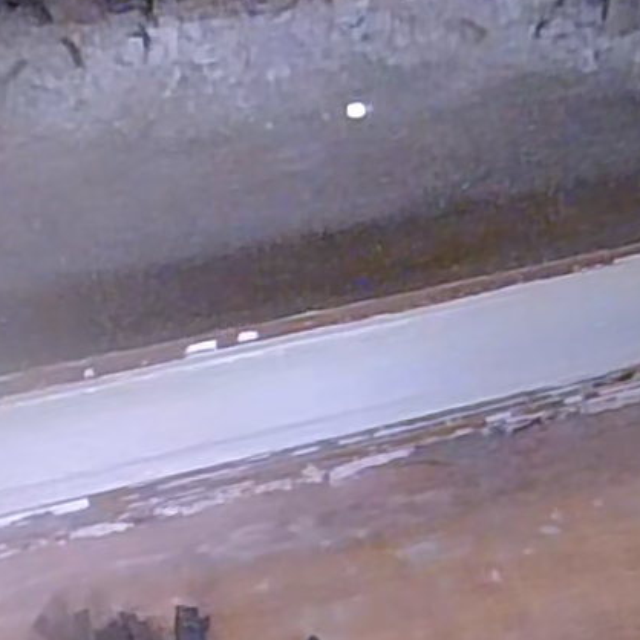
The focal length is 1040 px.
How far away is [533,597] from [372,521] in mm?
116

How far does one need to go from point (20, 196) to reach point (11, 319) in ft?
1.02

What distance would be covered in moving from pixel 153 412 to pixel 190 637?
0.486ft

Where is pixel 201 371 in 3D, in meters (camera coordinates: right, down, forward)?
(-0.078, 0.035, 0.686)

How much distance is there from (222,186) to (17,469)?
1.76m

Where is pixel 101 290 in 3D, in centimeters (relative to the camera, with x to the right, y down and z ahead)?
(-45.0, -5.4, 217.2)

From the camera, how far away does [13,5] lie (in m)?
2.58

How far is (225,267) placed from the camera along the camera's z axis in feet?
7.25

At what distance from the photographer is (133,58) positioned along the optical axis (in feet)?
8.36

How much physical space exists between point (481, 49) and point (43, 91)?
1115 millimetres

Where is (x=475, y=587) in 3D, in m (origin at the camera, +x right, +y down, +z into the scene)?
(0.098, 0.168, 0.636)

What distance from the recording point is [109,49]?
2535 millimetres

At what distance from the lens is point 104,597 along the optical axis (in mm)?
630

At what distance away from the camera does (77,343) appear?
2.12 m

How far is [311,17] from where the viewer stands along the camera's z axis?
2.75 metres

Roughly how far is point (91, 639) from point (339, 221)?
5.550ft

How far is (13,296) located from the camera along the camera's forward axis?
2.13 meters

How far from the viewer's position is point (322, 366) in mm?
693
